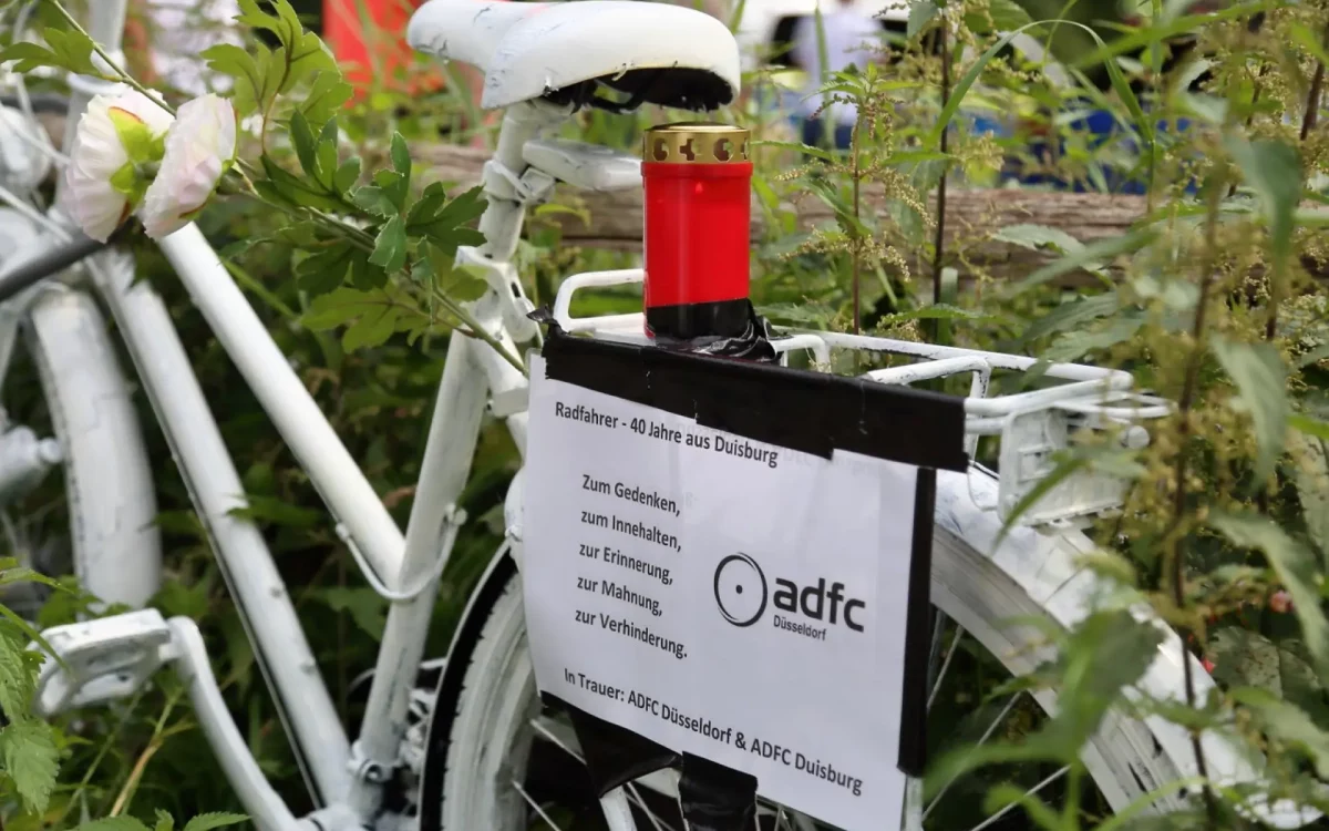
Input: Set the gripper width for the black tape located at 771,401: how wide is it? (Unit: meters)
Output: 0.043 m
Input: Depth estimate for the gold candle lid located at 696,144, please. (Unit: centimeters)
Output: 114.1 cm
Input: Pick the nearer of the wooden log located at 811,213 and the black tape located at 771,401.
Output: the black tape
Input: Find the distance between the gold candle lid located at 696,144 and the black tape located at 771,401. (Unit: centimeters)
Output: 16.8 cm
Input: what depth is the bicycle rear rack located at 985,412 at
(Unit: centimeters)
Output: 104.7 cm
